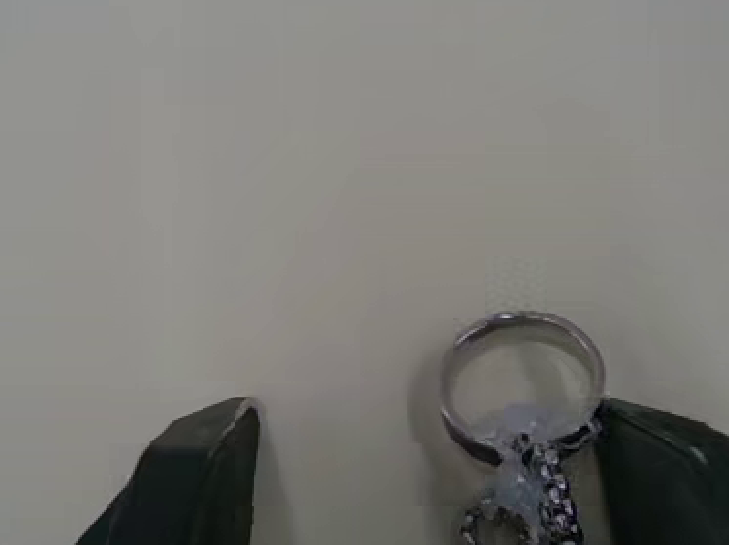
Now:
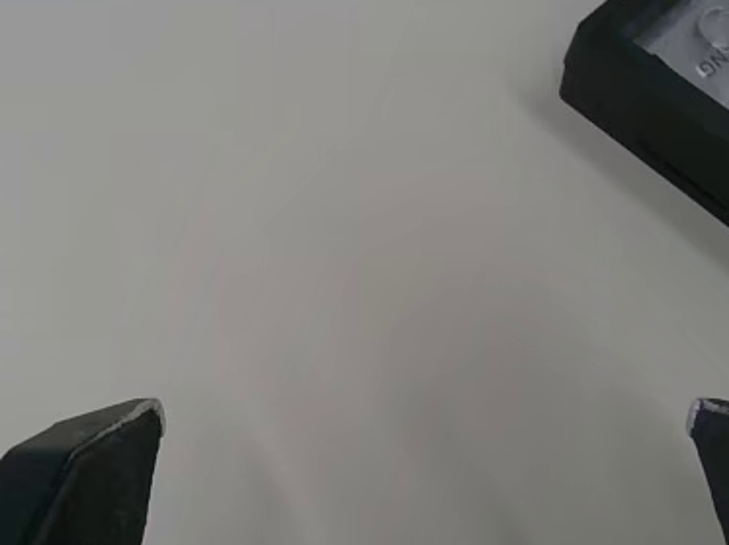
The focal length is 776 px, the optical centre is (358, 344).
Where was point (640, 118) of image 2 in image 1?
out of view
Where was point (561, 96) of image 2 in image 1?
out of view
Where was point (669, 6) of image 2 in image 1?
out of view
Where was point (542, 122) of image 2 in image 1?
out of view
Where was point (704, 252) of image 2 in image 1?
out of view
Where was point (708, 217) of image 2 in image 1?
out of view
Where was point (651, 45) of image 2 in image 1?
out of view
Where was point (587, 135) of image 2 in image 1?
out of view
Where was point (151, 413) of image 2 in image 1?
on the gripper
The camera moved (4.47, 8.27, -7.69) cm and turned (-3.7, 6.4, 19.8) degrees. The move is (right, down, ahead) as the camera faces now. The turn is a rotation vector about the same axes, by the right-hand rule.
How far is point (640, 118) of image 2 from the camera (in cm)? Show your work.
Match in image 1: out of view, so can't triangulate
Depth by eye ≈ 15.6 cm
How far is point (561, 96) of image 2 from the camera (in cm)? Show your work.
Match in image 1: out of view, so can't triangulate
Depth by eye ≈ 17.0 cm
